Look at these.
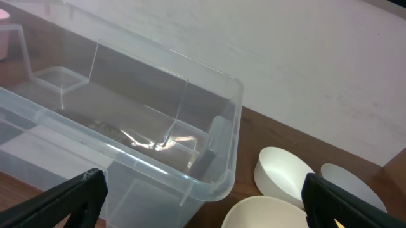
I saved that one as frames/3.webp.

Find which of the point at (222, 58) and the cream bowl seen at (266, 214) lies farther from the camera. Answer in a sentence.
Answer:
For the point at (222, 58) versus the cream bowl seen at (266, 214), the deeper object is the point at (222, 58).
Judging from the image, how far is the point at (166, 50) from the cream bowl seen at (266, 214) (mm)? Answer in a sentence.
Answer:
The real-world distance between the point at (166, 50) and the cream bowl seen at (266, 214) is approximately 294 millimetres.
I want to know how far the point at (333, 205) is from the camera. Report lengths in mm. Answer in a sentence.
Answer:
The point at (333, 205) has a depth from the camera of 73 millimetres.
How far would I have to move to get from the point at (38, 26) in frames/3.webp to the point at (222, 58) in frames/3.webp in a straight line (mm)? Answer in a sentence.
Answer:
The 3D distance between the point at (38, 26) in frames/3.webp and the point at (222, 58) in frames/3.webp comes to 390 millimetres.
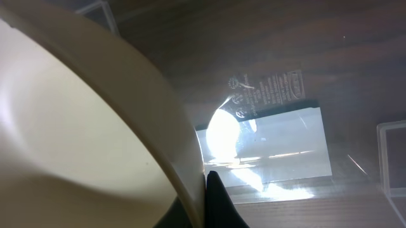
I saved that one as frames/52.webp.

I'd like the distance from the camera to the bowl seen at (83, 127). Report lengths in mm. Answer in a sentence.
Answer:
Relative to the camera, the bowl seen at (83, 127) sits at a depth of 132 millimetres.
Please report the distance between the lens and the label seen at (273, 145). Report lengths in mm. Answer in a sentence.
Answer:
The picture puts the label seen at (273, 145) at a depth of 197 millimetres.
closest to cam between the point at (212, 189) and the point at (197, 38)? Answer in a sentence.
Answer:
When the point at (212, 189) and the point at (197, 38) are compared by distance to the camera, the closer is the point at (212, 189).
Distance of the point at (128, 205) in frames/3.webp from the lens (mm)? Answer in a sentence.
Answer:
The estimated depth of the point at (128, 205) in frames/3.webp from the camera is 192 millimetres.
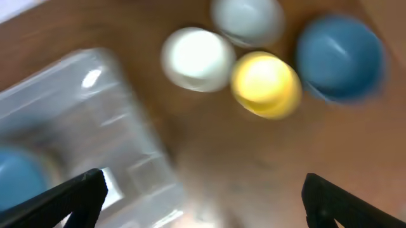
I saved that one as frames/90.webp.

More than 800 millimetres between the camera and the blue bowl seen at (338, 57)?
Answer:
no
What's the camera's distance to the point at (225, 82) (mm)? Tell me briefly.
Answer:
The point at (225, 82) is at a depth of 436 millimetres.
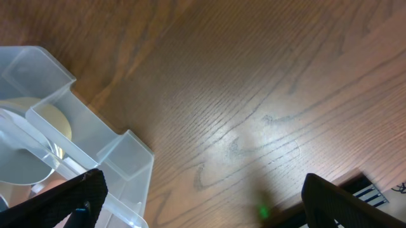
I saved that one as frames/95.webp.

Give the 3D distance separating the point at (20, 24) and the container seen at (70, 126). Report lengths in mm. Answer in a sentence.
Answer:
The point at (20, 24) and the container seen at (70, 126) sit about 150 millimetres from each other.
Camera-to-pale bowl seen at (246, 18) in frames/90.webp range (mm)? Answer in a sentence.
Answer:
The picture puts the pale bowl seen at (246, 18) in frames/90.webp at a depth of 443 millimetres.
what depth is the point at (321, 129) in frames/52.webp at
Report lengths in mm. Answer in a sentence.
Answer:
The distance from the camera to the point at (321, 129) in frames/52.webp is 181 millimetres.
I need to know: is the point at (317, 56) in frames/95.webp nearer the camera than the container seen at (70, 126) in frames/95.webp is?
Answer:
yes
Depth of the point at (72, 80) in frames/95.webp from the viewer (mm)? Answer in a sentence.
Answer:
Measured from the camera, the point at (72, 80) in frames/95.webp is 288 millimetres away.
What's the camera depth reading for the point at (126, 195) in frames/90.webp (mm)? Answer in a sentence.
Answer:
The point at (126, 195) in frames/90.webp is at a depth of 413 millimetres.
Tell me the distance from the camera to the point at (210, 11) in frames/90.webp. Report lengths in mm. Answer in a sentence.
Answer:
Along the camera's viewing axis, the point at (210, 11) in frames/90.webp is 444 millimetres out.
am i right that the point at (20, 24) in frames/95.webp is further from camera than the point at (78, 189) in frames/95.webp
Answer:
yes
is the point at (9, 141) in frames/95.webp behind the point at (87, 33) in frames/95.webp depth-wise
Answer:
yes
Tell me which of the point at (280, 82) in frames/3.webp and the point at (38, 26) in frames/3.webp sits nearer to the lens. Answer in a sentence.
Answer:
Of the point at (280, 82) in frames/3.webp and the point at (38, 26) in frames/3.webp, the camera is closer to the point at (38, 26) in frames/3.webp.
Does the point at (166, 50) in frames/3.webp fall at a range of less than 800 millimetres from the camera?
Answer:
yes
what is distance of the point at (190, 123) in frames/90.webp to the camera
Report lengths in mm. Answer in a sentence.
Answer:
The range from the camera to the point at (190, 123) in frames/90.webp is 428 millimetres.
